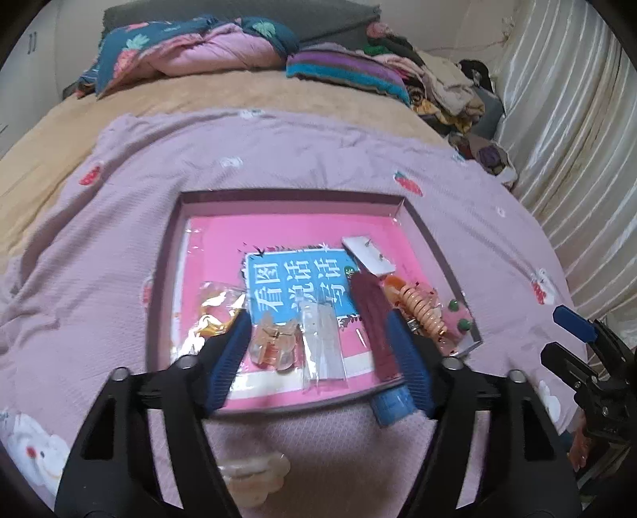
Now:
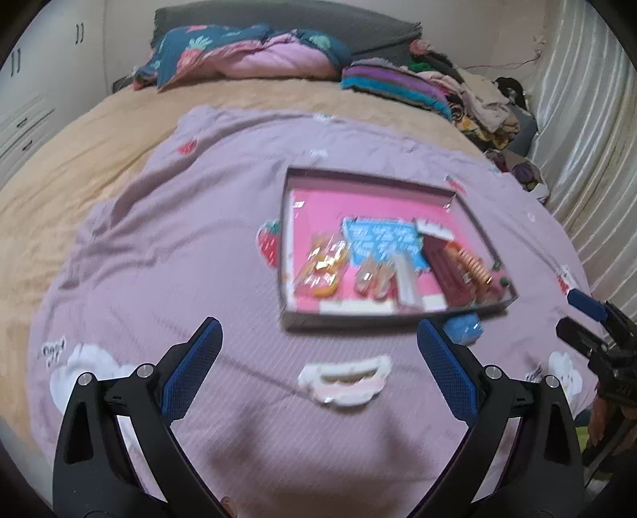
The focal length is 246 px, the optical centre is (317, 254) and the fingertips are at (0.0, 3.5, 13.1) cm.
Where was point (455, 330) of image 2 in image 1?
[387, 407]
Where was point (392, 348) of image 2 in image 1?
[294, 441]
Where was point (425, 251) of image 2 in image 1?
[353, 293]
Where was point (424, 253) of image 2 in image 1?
[352, 295]
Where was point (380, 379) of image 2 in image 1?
[275, 480]
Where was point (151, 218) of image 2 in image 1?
[50, 274]
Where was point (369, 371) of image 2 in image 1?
[259, 472]
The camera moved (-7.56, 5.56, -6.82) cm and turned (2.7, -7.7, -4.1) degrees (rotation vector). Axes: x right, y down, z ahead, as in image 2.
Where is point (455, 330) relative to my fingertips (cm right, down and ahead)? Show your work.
Same point in image 1: (387, 407)
Lens distortion: too large to triangulate
Estimated depth ≈ 21.7 cm
Right of the camera ≈ 14.3 cm
Down from the camera ≈ 7.9 cm
Offset = (right, down, depth) - fingertips = (14.3, 7.9, 21.7) - (0.0, 3.5, 13.1) = (14.3, 4.4, 8.6) cm
Between the fingers? no
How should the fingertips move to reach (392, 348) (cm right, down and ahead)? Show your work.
Same point in image 1: (294, 441)
Lens distortion: too large to triangulate
Estimated depth ≈ 22.0 cm
Right of the camera ≈ 7.3 cm
Down from the camera ≈ 9.2 cm
Offset = (right, down, depth) - fingertips = (7.3, 9.2, 22.0) - (0.0, 3.5, 13.1) = (7.3, 5.7, 8.9) cm
Between the fingers? no
